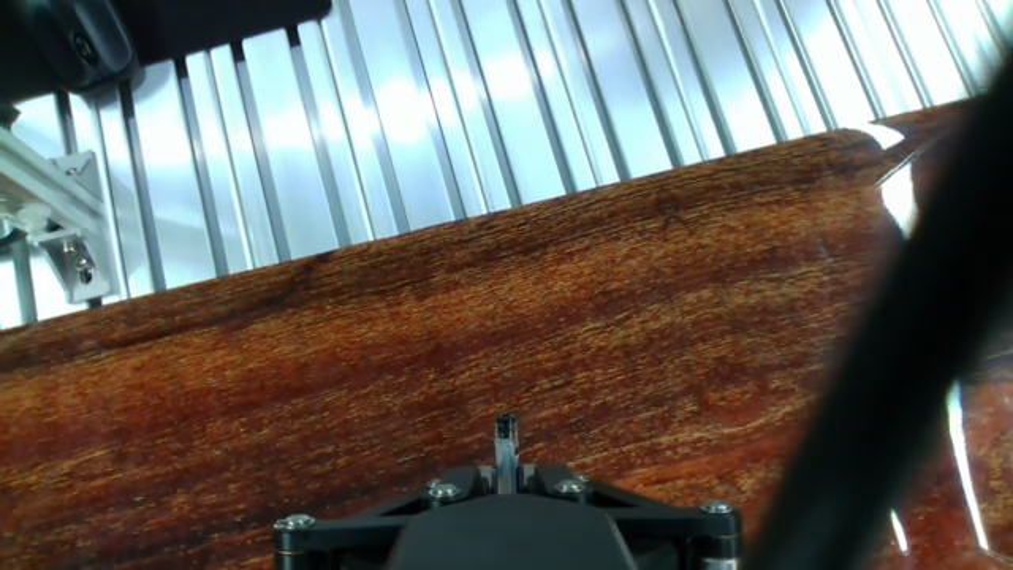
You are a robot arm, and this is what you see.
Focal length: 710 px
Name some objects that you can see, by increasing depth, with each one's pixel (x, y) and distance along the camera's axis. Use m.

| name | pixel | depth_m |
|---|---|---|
| white metal bracket | [57, 203] | 0.413 |
| corrugated metal panel | [366, 121] | 0.505 |

